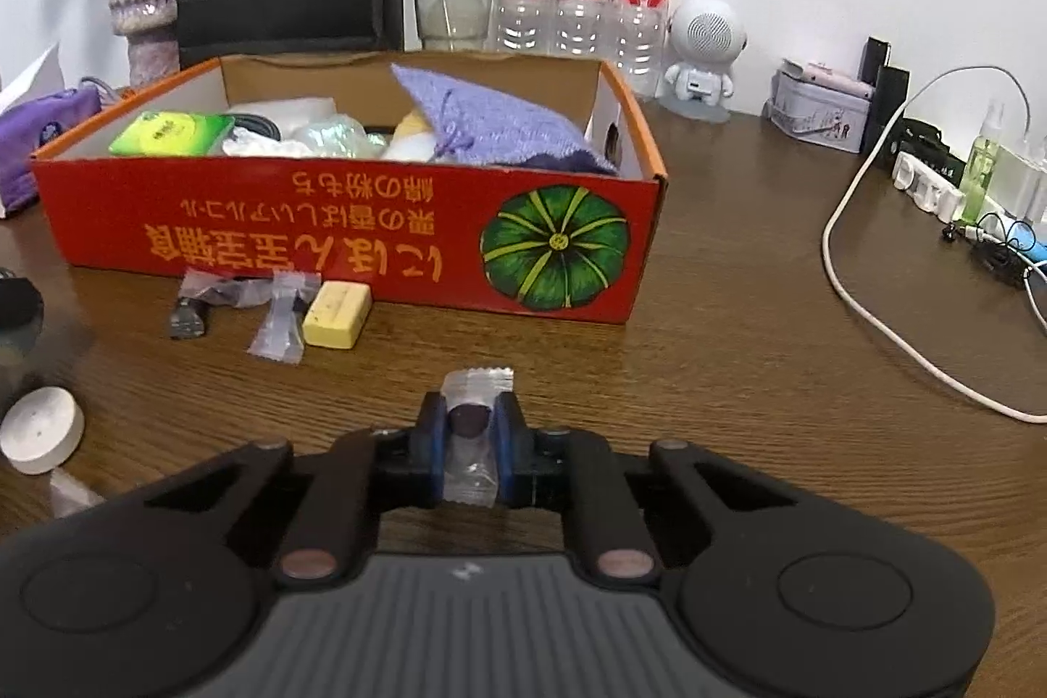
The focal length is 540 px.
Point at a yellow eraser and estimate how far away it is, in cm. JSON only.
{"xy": [338, 316], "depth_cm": 21.8}
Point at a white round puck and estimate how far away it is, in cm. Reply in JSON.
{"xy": [42, 430], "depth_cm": 15.5}
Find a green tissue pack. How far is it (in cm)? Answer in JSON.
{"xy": [174, 135], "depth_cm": 26.8}
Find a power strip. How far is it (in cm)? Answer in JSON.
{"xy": [924, 184], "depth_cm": 37.2}
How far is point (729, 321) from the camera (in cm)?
24.1
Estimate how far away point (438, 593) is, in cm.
5.1
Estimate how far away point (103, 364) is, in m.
0.201
